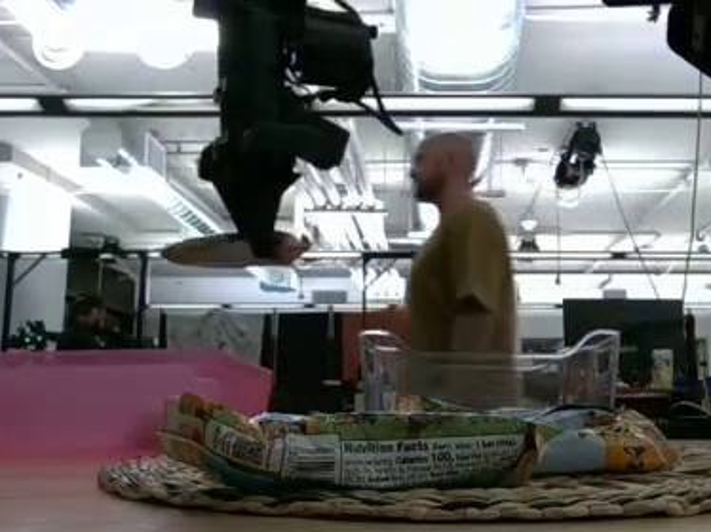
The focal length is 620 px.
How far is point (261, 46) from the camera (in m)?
0.518
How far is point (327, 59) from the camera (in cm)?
54.8
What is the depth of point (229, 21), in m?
0.514
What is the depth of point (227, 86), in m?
0.511
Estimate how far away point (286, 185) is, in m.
0.539
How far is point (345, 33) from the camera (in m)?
0.549
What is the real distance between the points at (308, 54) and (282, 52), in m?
0.023
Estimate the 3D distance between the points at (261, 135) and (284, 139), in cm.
1.7
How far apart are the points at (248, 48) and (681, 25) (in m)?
0.349
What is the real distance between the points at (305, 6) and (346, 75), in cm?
6.4
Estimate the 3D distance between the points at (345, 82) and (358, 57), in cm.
2.6
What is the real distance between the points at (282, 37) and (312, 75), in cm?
3.8
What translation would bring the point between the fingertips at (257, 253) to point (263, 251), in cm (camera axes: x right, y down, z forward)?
0.7, -0.1, -0.8
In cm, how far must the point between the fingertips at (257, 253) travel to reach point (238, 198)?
5.5
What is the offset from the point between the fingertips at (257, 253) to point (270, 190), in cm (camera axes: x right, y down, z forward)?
1.7, -5.2, -2.0
